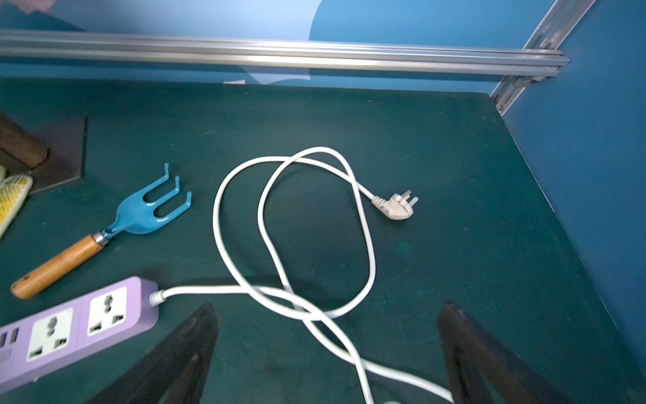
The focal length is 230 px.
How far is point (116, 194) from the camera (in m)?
0.348
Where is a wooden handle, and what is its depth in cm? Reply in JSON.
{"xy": [55, 270], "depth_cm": 27.0}
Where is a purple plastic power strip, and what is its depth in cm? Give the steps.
Pixel: (55, 358)
Edge pixels: (64, 303), (85, 357)
Apparent size = sqrt((85 - 64)^2 + (357 - 303)^2) = 58 px
Real size ≈ 5.7 cm
Distance = focal length * real size / apparent size = 230 * 5.7 / 58 = 22.6 cm
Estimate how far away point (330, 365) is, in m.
0.243
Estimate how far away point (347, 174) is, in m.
0.369
